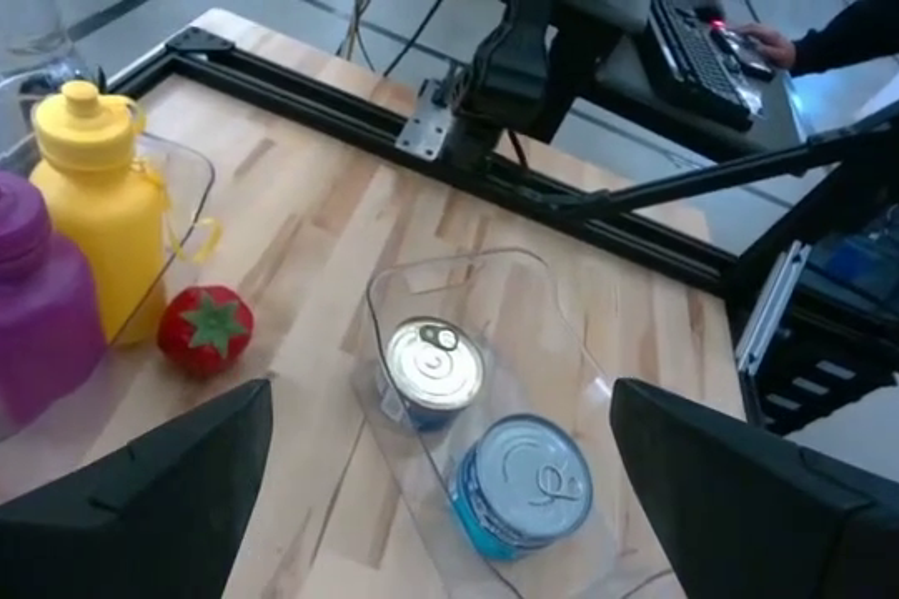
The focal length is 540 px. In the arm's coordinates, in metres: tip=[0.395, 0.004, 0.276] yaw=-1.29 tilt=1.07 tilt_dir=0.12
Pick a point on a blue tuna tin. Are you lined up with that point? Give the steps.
Blue tuna tin: at (521, 483)
Going straight down, the gripper lands: below the picture
Offset right in the picture ≈ 0.139 m
Offset up in the picture ≈ 0.084 m
Picture right, in the arm's axes = (cos(yaw), sin(yaw)) = (cos(-1.29), sin(-1.29)) = (0.277, -0.961)
Picture up, in the arm's axes = (-sin(yaw), cos(yaw)) = (0.961, 0.277)
Move = offset right × picture right + offset up × picture up = 0.139 × (0.277, -0.961) + 0.084 × (0.961, 0.277) = (0.119, -0.110) m
Goal = tip + move = (0.395, 0.004) + (0.119, -0.110) = (0.514, -0.106) m
Length of the move = √(0.119² + (-0.110)²) = 0.162 m
Lined up (within 0.02 m)? 0.162 ≥ 0.02, so no
